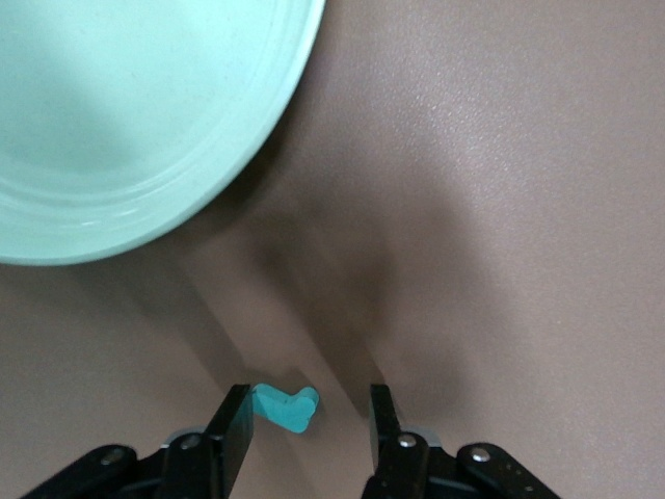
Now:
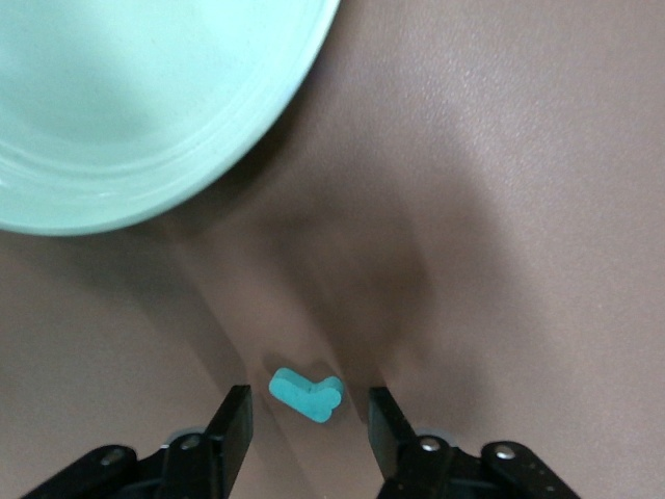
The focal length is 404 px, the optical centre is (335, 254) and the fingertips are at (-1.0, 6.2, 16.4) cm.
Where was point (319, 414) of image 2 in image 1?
[297, 424]
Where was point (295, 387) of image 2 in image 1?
[273, 399]
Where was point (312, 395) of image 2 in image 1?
[288, 407]
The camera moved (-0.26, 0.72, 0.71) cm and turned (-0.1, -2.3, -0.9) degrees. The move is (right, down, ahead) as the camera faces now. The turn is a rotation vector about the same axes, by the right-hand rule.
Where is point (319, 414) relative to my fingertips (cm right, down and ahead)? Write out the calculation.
Same point in image 1: (297, 424)
Lens distortion: small
Corrected for the turn = (297, 424) rotated by (0.1, 2.3, 0.9) degrees = (311, 422)
Disparity in x = 311 - 319 = -8 px, too small to triangulate
Estimated depth: about 14.7 cm
Right of the camera = (x - centre x) * depth / focal length = (319 - 335) * 14.7 / 404 = -0.6 cm
Down from the camera = (y - centre y) * depth / focal length = (414 - 254) * 14.7 / 404 = 5.8 cm
From the fingertips = (right, down, depth) - fingertips = (-0.6, 5.8, 14.7) - (-1.0, 6.2, 16.4) = (0.4, -0.4, -1.7) cm
Would the fingertips close on that exact spot? yes
